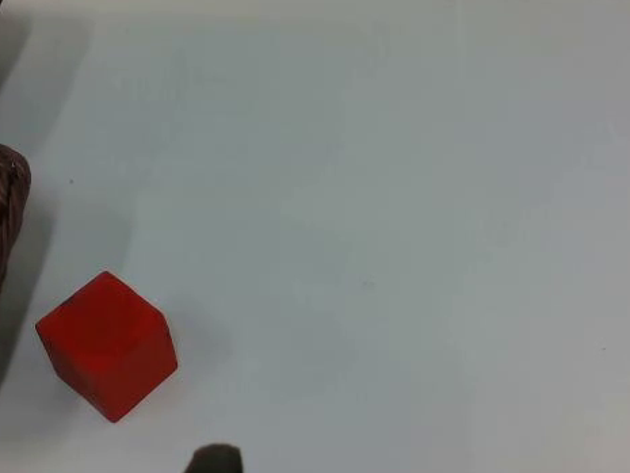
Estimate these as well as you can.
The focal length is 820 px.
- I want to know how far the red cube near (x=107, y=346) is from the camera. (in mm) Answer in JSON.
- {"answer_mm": 405}
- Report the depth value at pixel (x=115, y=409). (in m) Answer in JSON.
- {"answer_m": 0.425}
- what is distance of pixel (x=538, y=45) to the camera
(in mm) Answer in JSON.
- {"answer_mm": 650}
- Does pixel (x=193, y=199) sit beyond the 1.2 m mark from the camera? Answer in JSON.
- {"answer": false}
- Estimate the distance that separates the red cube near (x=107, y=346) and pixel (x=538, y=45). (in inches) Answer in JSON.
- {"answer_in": 16.4}
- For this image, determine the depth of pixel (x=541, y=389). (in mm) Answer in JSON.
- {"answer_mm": 443}
